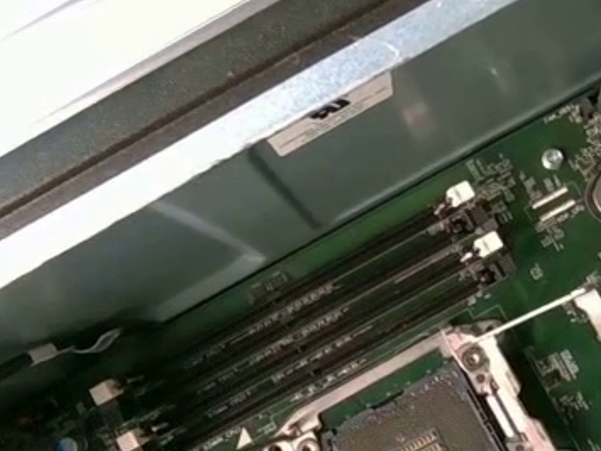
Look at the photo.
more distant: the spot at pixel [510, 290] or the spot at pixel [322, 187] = The spot at pixel [510, 290].
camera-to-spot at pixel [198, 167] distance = 4.5 in.
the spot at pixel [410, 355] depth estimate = 9.7 in.
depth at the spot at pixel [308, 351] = 10.0 in.
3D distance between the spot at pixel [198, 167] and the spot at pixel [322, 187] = 3.5 in.
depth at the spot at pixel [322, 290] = 10.1 in.
